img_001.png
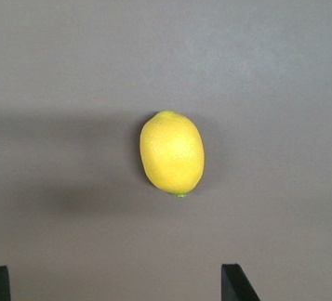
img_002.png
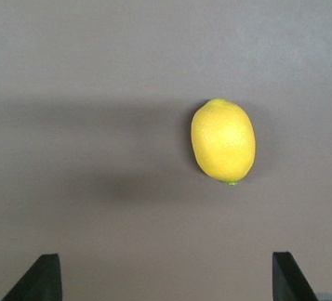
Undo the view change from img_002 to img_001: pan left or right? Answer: left
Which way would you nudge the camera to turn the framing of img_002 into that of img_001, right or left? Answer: right
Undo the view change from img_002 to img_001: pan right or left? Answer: left
